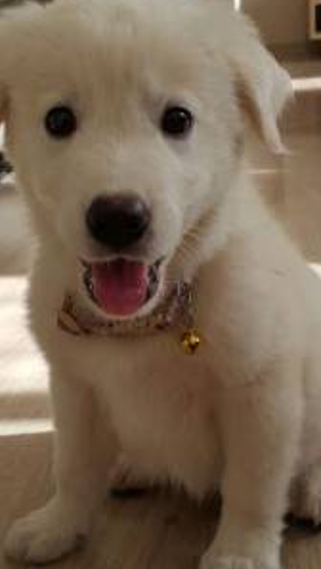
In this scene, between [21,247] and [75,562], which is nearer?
[75,562]

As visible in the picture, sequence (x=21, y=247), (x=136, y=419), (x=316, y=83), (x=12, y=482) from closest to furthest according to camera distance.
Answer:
(x=136, y=419) < (x=12, y=482) < (x=21, y=247) < (x=316, y=83)

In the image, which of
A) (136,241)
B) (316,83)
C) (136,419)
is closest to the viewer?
(136,241)

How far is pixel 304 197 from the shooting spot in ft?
9.20

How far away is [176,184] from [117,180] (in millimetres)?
81

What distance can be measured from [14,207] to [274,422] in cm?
198

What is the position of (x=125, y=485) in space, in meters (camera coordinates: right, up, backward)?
(-0.05, -0.29, -1.26)

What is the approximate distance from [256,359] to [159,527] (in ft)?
1.05

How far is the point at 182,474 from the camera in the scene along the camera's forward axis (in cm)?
112

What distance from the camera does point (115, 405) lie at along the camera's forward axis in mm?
1063

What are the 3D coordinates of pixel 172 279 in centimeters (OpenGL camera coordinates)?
(1, 1, -101)

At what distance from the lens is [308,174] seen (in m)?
3.10

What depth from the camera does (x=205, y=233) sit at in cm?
101

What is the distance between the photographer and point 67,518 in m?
1.13

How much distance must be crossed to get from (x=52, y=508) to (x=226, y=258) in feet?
1.33

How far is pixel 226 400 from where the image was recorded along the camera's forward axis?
3.32ft

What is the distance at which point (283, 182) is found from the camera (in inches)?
119

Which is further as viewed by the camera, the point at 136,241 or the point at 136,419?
the point at 136,419

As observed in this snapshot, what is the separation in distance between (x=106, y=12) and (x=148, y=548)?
25.7 inches

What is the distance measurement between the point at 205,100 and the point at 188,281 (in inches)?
7.9

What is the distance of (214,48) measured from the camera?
39.4 inches

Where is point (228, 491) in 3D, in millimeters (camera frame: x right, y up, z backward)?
(82, -251, -1061)
